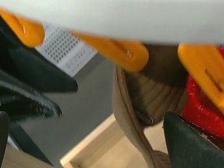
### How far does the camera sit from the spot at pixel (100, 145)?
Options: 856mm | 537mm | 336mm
537mm

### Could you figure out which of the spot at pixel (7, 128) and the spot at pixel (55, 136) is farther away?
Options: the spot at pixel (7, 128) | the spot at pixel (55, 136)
the spot at pixel (55, 136)

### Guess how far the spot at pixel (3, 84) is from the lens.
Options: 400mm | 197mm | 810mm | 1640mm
197mm

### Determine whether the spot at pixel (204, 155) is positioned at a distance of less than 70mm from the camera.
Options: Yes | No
No

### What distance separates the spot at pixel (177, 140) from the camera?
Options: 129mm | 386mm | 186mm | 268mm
129mm

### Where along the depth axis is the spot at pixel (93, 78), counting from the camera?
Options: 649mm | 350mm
649mm

